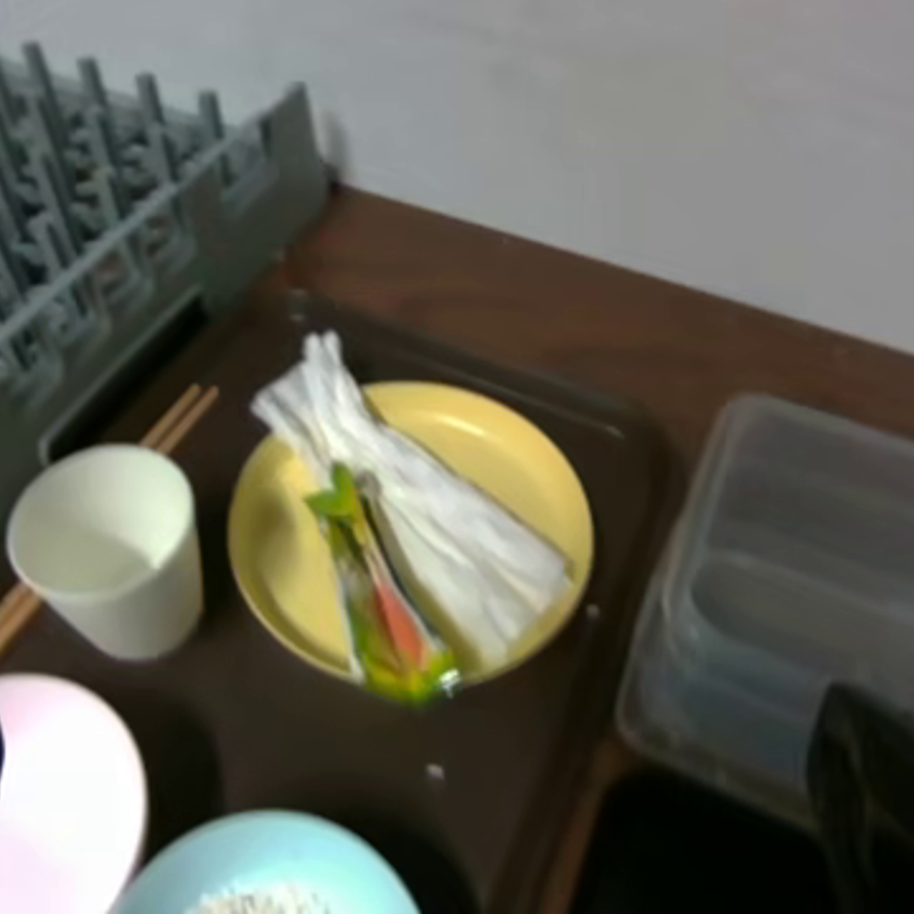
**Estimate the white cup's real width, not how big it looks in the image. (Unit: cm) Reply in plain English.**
9.5cm

